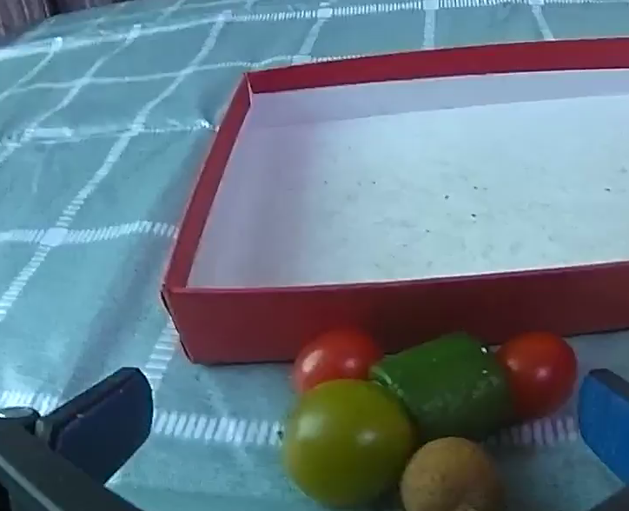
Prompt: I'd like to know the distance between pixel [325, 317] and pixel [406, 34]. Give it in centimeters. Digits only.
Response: 32.8

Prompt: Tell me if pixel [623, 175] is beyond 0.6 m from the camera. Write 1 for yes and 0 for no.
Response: 0

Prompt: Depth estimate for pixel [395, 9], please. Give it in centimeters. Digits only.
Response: 51.8

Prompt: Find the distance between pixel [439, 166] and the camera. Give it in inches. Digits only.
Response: 11.8

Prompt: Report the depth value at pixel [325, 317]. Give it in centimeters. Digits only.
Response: 19.8

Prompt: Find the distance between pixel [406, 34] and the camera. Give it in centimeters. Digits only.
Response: 46.2

